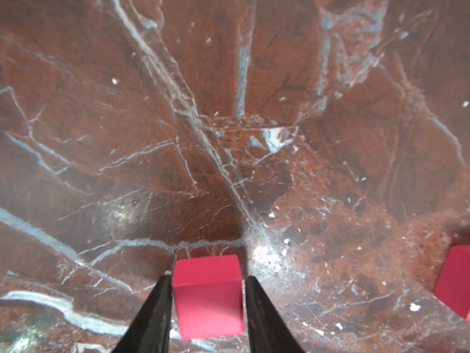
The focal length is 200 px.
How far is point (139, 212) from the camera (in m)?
0.090
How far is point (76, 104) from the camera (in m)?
0.077
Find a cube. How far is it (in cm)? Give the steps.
Pixel: (207, 278)
Edges: (174, 300), (242, 294)
Apparent span = sqrt((242 - 174)**2 + (300 - 294)**2) = 68 px
True span ~ 2.9 cm
Distance = focal length * true span / apparent span = 200 * 2.9 / 68 = 8.5 cm
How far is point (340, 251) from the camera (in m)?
0.099
